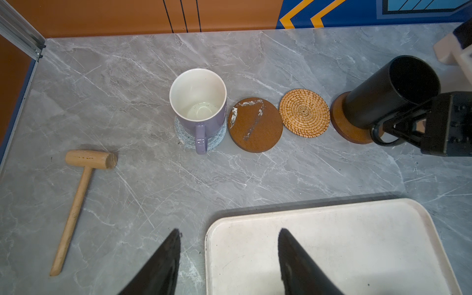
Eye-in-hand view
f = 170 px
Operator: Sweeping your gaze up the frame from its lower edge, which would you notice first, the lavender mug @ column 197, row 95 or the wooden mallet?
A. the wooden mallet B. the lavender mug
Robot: A
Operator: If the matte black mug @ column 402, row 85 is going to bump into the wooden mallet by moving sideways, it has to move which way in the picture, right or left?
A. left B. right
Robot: A
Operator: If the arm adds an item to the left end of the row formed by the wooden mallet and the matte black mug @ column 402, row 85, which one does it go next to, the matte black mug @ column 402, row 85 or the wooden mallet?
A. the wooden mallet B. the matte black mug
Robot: A
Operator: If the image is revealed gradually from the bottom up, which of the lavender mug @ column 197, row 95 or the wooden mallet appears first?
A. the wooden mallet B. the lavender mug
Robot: A
